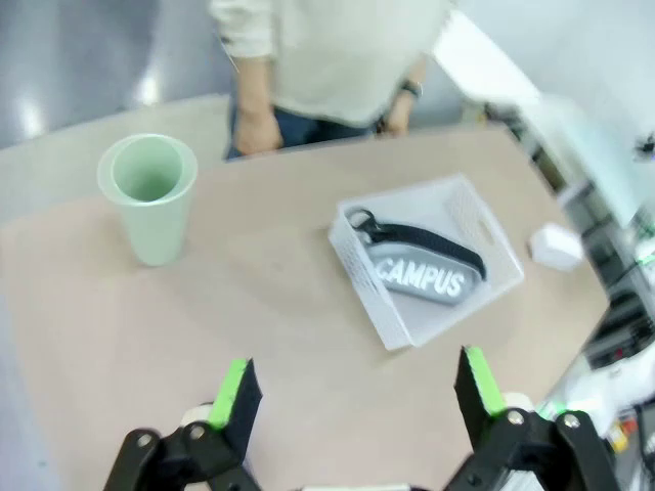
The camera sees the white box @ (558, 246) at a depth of 69 cm.
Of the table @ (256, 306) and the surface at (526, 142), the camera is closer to the table @ (256, 306).
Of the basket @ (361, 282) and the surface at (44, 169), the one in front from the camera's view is the basket @ (361, 282).
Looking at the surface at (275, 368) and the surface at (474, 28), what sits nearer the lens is the surface at (275, 368).
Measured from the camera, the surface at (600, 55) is 218 cm away.
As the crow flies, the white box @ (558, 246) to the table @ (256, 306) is 63 cm.
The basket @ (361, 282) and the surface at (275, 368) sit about 17 cm from each other.
